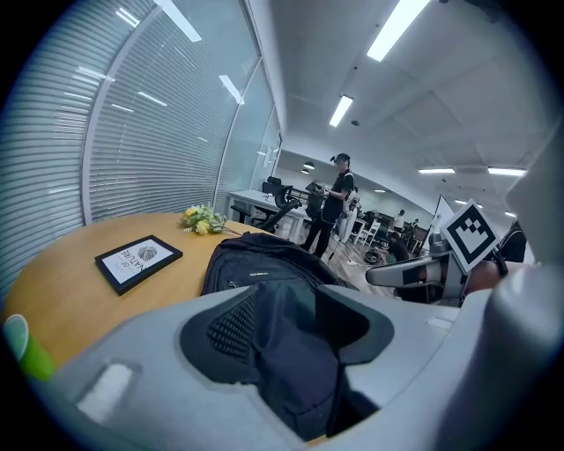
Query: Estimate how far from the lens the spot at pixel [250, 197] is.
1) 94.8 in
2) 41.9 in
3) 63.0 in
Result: 3) 63.0 in
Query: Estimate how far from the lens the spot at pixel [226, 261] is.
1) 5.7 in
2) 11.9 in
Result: 2) 11.9 in
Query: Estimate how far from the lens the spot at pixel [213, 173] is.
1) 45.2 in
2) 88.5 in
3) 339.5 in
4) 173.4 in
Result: 1) 45.2 in
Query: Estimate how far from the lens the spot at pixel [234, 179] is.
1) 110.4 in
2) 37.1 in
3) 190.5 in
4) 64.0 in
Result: 4) 64.0 in
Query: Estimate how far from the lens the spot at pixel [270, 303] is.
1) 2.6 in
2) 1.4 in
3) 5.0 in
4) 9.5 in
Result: 4) 9.5 in
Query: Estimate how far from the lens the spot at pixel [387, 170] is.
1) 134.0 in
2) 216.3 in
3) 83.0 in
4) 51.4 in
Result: 1) 134.0 in
